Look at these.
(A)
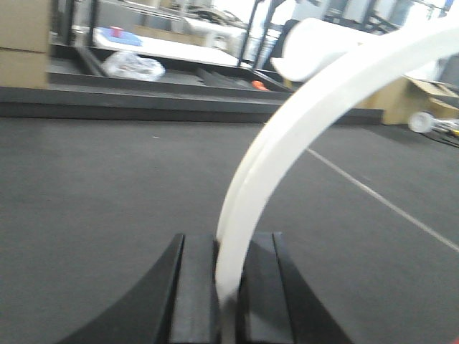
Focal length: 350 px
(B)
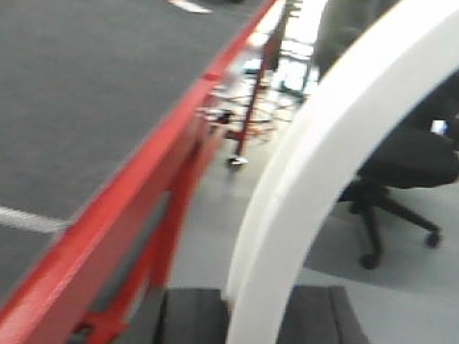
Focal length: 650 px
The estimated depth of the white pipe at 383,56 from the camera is 4 inches.
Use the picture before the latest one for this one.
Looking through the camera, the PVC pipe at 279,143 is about 4 inches away.
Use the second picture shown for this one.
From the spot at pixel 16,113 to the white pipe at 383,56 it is 34 inches.
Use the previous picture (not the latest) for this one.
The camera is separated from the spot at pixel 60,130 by 36 inches.
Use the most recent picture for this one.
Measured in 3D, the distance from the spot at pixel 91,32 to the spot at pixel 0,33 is 8 inches.
